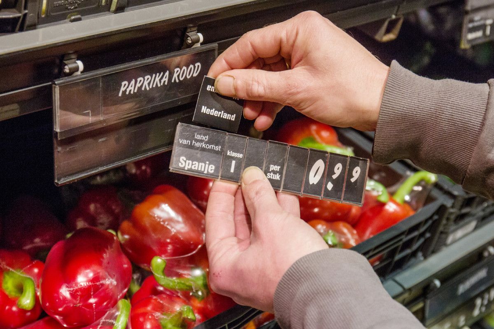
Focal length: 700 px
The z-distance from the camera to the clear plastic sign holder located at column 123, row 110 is 66 centimeters.
